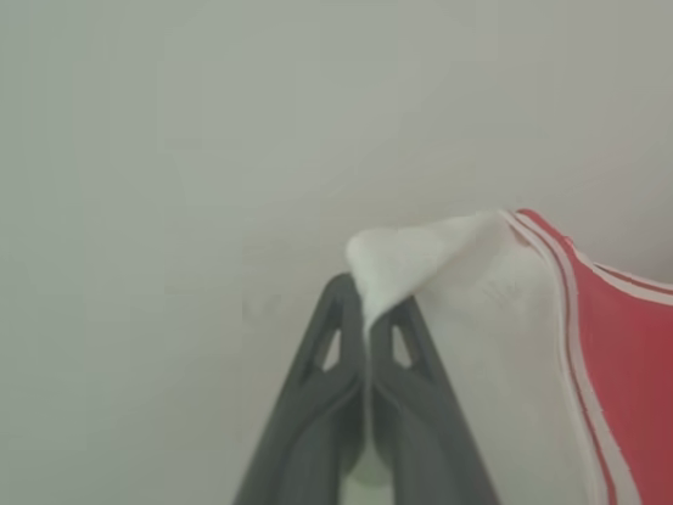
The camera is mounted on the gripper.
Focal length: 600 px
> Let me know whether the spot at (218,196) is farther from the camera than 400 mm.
no
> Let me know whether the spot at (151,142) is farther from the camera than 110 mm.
yes
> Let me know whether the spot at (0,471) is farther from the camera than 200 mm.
yes
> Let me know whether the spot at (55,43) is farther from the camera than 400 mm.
no
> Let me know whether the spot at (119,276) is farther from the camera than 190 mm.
yes
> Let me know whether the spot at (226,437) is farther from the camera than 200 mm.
yes
